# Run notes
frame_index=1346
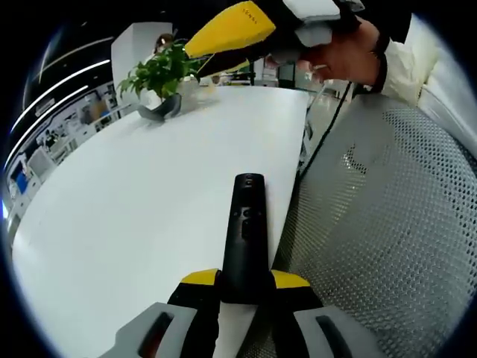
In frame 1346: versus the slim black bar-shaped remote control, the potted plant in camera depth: farther
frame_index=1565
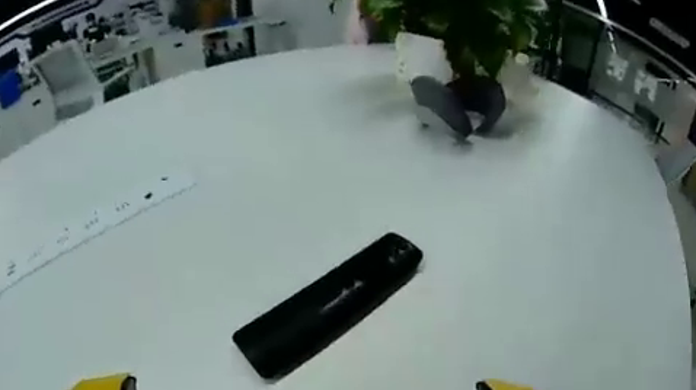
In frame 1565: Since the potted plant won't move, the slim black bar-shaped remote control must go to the right in the image to meet it.
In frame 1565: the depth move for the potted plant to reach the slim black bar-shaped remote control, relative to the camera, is closer
